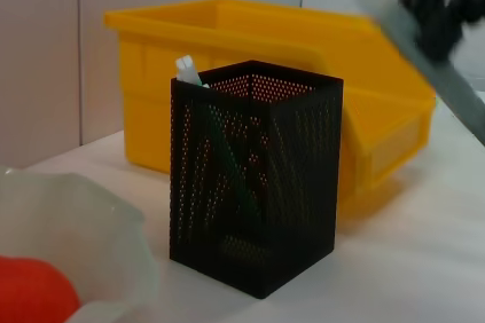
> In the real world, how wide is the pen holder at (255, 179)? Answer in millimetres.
Something like 96 millimetres.
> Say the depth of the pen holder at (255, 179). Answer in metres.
Looks like 0.364 metres.
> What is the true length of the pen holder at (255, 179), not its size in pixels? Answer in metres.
close to 0.139 metres
